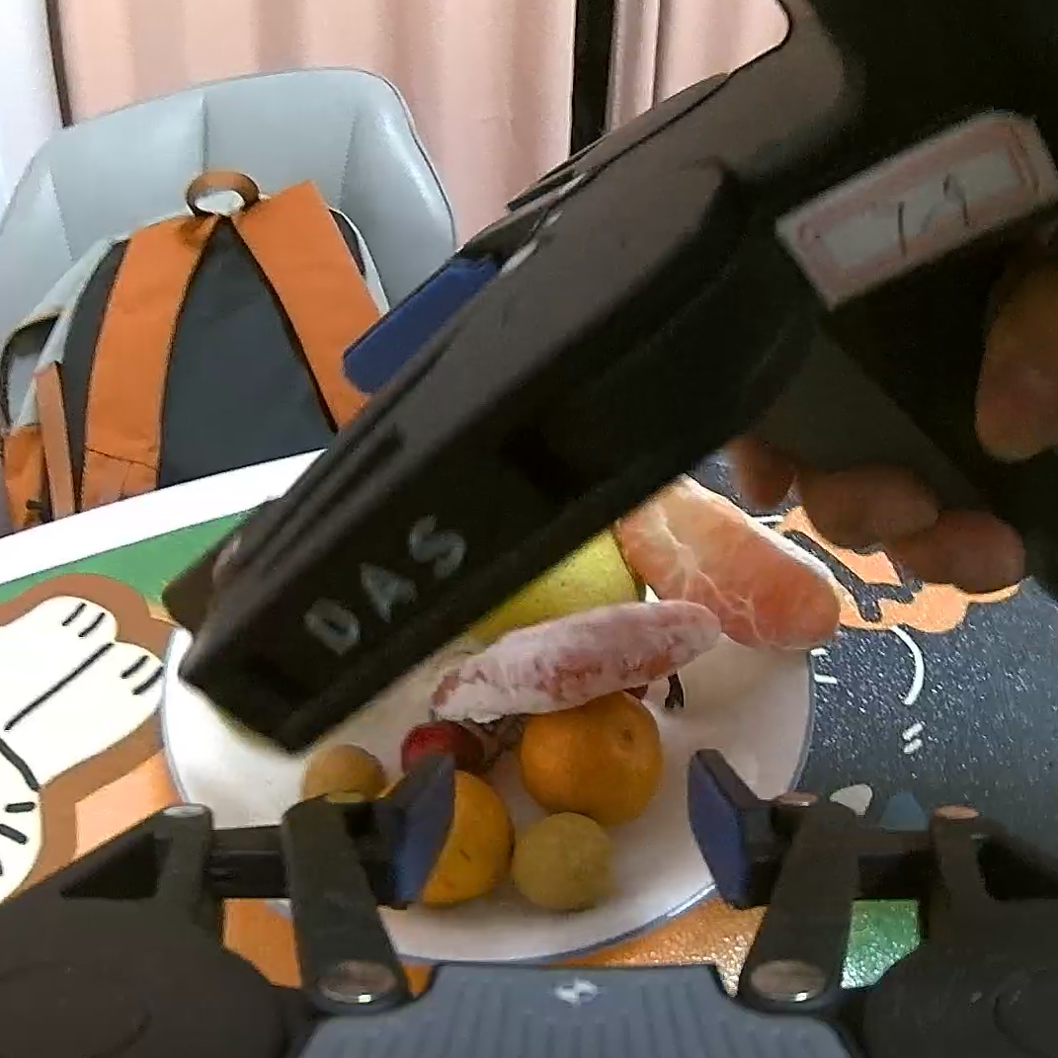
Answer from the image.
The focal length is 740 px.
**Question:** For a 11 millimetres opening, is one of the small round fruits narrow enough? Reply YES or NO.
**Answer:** NO

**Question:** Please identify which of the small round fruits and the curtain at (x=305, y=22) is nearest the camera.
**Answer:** The small round fruits are closer to the camera.

